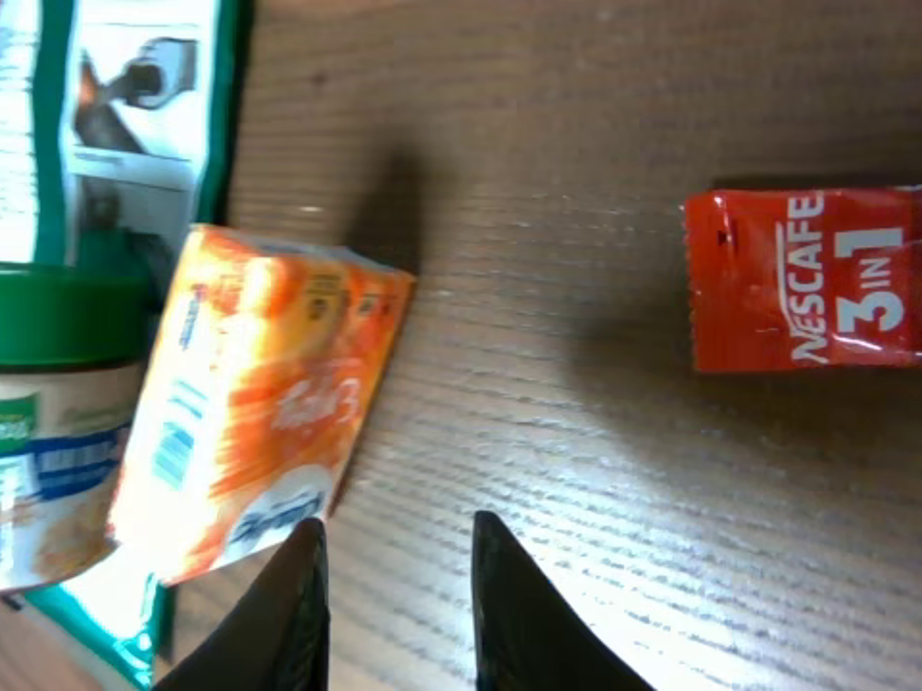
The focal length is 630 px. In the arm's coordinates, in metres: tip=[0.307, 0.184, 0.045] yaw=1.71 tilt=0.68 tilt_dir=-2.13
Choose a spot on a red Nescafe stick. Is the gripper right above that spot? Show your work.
Red Nescafe stick: pixel (855, 273)
Where the gripper would land: (520, 492)
Error right in the picture: about 0.061 m
Error up in the picture: about 0.046 m
Picture right, in the arm's axes = (cos(yaw), sin(yaw)) = (cos(1.71), sin(1.71)) = (-0.139, 0.990)
Picture up, in the arm's axes = (-sin(yaw), cos(yaw)) = (-0.990, -0.139)
Move = error right * picture right + error up * picture up = 0.061 * (-0.139, 0.990) + 0.046 * (-0.990, -0.139) = (-0.054, 0.054) m
Goal = tip + move = (0.307, 0.184) + (-0.054, 0.054) = (0.253, 0.238) m
Length of the move = sqrt((-0.054)^2 + 0.054^2) = 0.076 m
Lined up (within 0.02 m)? 0.076 >= 0.02, so no
